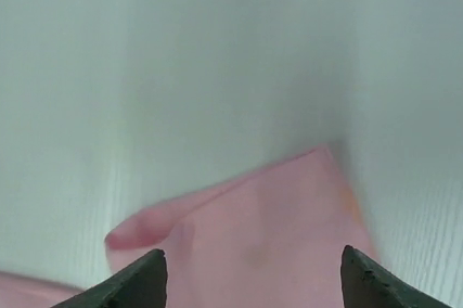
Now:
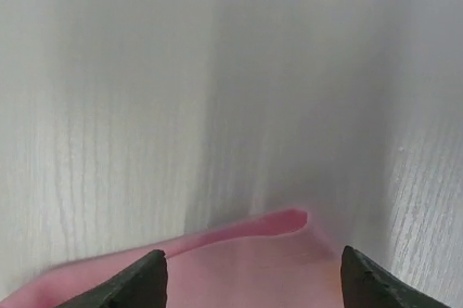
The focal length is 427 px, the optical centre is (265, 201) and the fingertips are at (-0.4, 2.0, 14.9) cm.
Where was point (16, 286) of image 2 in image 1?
[123, 218]
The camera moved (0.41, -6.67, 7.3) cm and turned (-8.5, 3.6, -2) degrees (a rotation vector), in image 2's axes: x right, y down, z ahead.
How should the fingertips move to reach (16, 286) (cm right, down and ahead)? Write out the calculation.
In image 1: (123, 218)
Lens distortion: small
Without the rotation = (123, 218) rotated by (8.5, -3.6, 2) degrees = (92, 148)
Shift in y = 148 - 286 = -138 px
Pixels from centre = 148 - 201 = -53 px
Depth = (focal length * move down - pixels from centre * move ahead) / shift = (427 * (-6.67) - (-53) * 7.3) / (-138) = (-2848.09 - (-386.9)) / (-138) = -2461.19 / (-138) = 17.8 cm
Right of the camera = (x - centre x) * depth / focal length = (16 - 265) * 17.8 / 427 = -10.4 cm
Down from the camera = (y - centre y) * depth / focal length = (286 - 201) * 17.8 / 427 = 3.5 cm
From the fingertips = (right, down, depth) - fingertips = (-10.4, 3.5, 17.8) - (-0.4, 2.0, 14.9) = (-10.0, 1.5, 2.9) cm
Between the fingers? no
